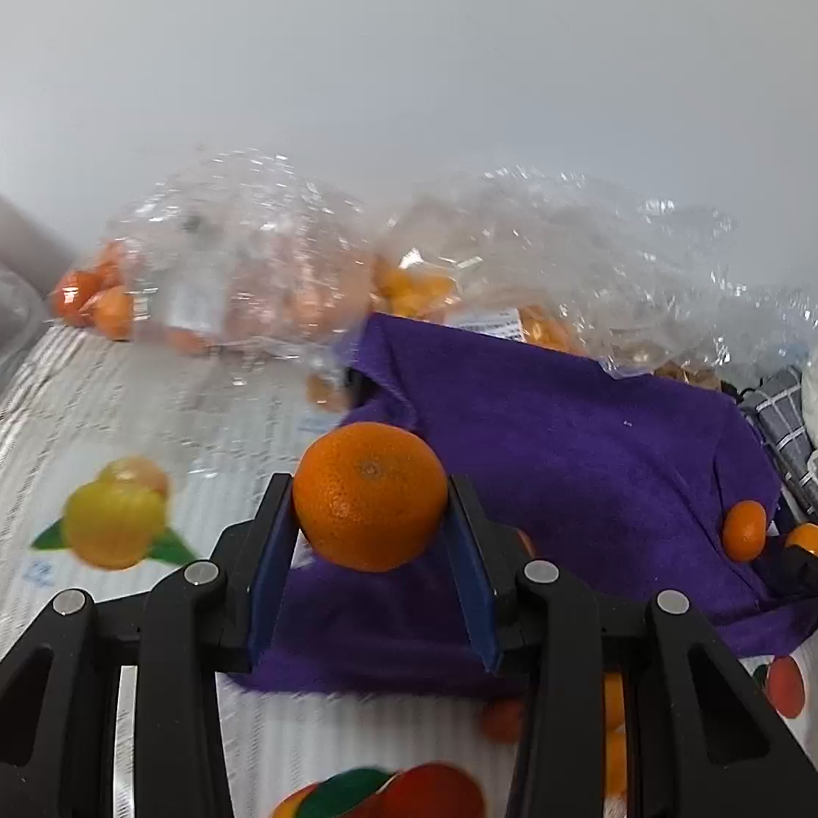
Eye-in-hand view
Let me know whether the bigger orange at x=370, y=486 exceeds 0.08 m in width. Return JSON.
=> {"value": false}
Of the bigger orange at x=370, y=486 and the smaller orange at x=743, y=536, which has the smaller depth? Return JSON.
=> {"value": "bigger orange"}
